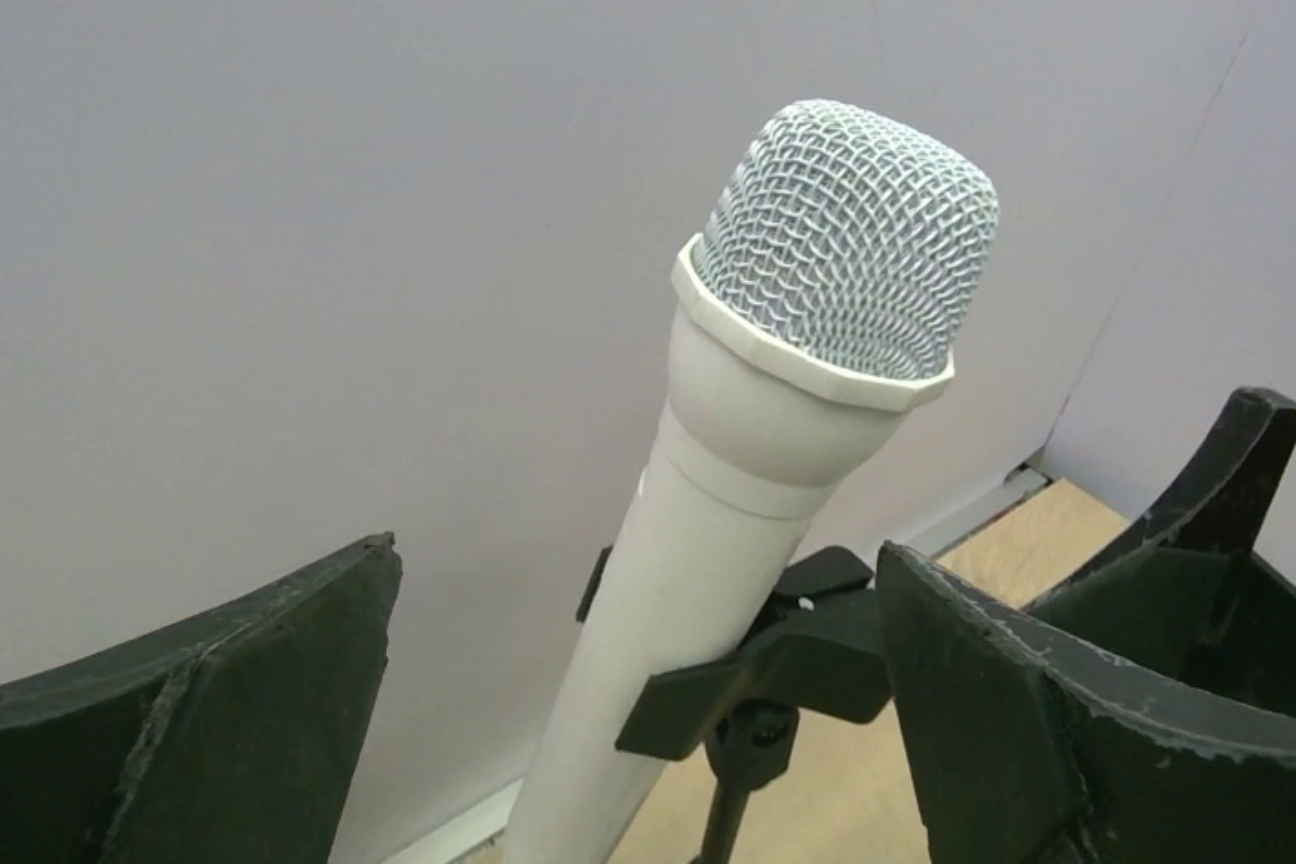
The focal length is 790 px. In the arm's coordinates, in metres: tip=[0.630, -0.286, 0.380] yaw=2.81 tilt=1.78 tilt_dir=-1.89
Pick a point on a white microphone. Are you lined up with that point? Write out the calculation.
White microphone: at (824, 276)
Spot straight below the gripper: (636, 604)
Error right in the image ≈ 0.027 m
Error up in the image ≈ 0.000 m
Image right, in the arm's axes = (cos(yaw), sin(yaw)) = (cos(2.81), sin(2.81)) = (-0.946, 0.326)
Image up, in the arm's axes = (-sin(yaw), cos(yaw)) = (-0.326, -0.946)
Move = error right × image right + error up × image up = 0.027 × (-0.946, 0.326) + 0.000 × (-0.326, -0.946) = (-0.026, 0.009) m
New position = tip + move = (0.630, -0.286) + (-0.026, 0.009) = (0.604, -0.277) m
Distance to move = √((-0.026)² + 0.009²) = 0.028 m
Lined up (within 0.02 m)? 0.028 ≥ 0.02, so no
